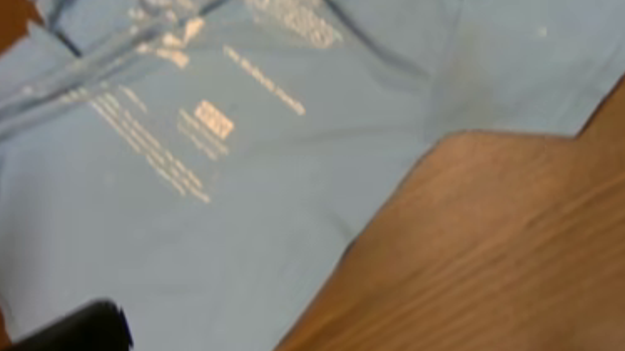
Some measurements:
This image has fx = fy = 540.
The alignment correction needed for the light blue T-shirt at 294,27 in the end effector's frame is 78 mm to the left and 42 mm down.
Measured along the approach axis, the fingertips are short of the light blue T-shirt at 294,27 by 396 mm.
